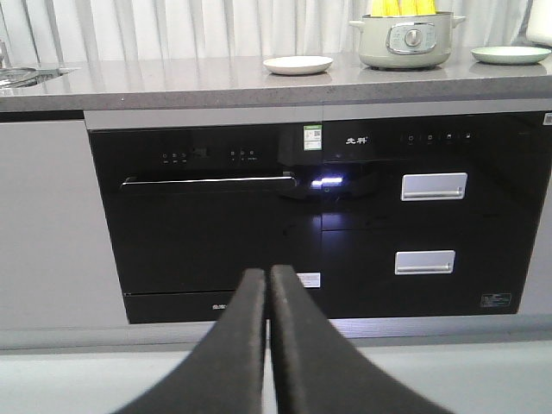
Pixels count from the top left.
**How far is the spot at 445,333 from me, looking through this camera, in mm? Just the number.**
1363

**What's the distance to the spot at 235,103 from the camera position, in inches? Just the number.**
39.7

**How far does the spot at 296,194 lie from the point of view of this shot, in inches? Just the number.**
43.9

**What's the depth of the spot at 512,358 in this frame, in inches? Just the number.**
51.7

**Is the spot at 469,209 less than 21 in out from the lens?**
no

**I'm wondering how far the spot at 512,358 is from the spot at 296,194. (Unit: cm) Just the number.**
86.4

